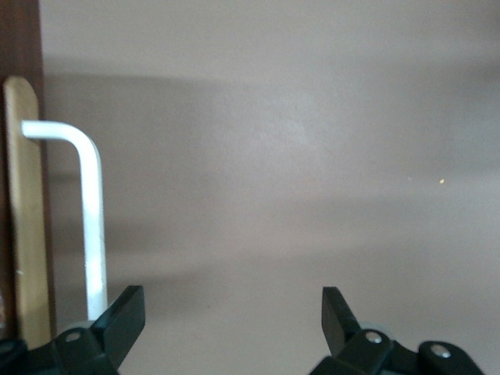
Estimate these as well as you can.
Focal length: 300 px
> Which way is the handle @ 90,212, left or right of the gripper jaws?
left
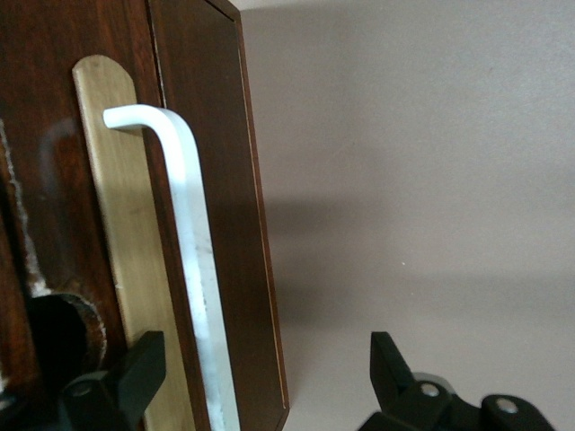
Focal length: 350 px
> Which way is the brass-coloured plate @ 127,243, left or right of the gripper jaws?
left
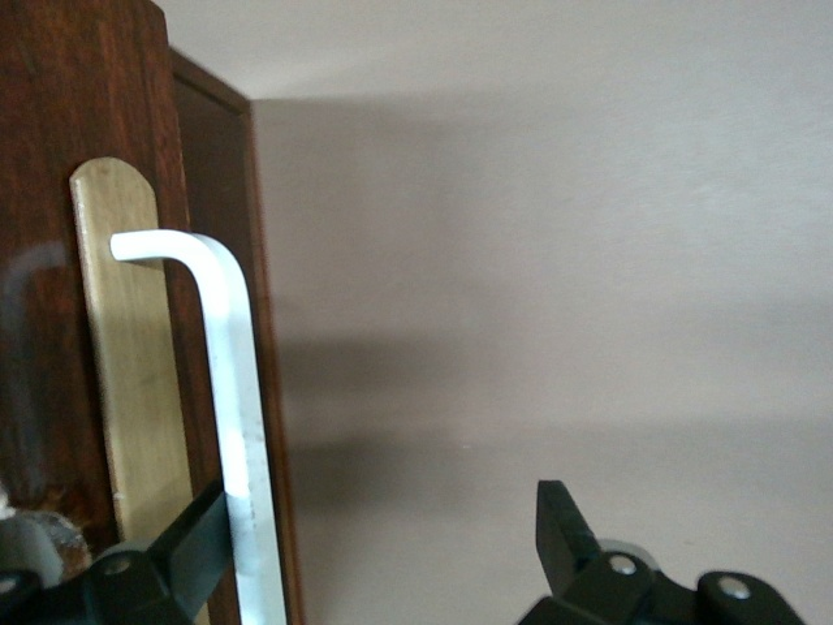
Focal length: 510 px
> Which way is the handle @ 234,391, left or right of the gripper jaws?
left
